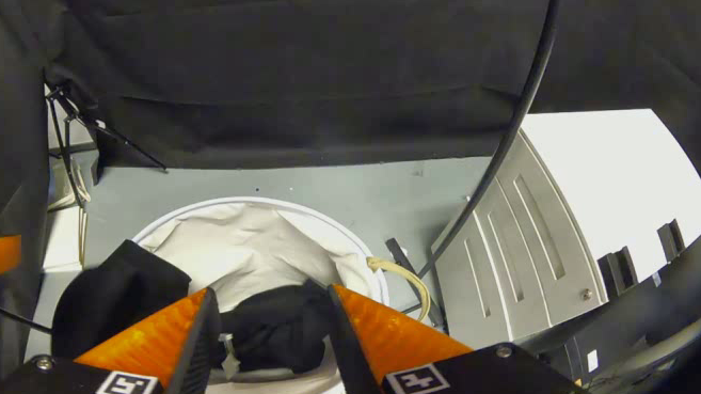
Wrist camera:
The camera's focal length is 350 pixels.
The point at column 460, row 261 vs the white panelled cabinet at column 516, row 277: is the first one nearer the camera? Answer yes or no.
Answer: no
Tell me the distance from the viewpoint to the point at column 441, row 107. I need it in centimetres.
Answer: 99.0 centimetres
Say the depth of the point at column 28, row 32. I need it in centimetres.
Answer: 45.7 centimetres
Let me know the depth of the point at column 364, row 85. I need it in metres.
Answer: 0.884 metres
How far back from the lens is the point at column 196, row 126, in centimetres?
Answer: 93.5 centimetres
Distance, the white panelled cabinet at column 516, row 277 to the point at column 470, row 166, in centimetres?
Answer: 72.3 centimetres
